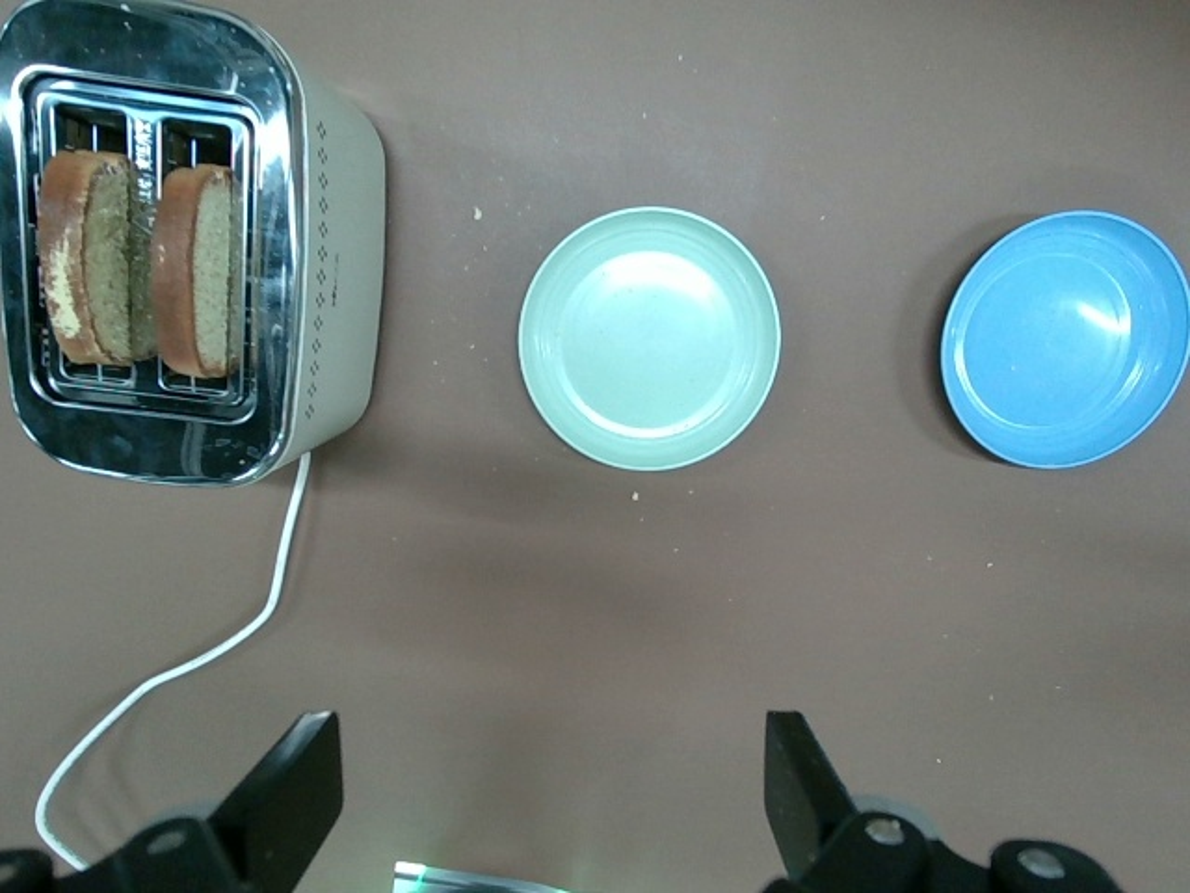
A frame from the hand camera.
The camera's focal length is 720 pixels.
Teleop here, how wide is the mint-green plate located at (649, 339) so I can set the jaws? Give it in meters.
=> about 0.199 m
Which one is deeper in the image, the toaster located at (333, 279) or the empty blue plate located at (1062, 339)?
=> the empty blue plate
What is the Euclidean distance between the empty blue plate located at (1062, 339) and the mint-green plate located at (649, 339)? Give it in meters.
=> about 0.330 m
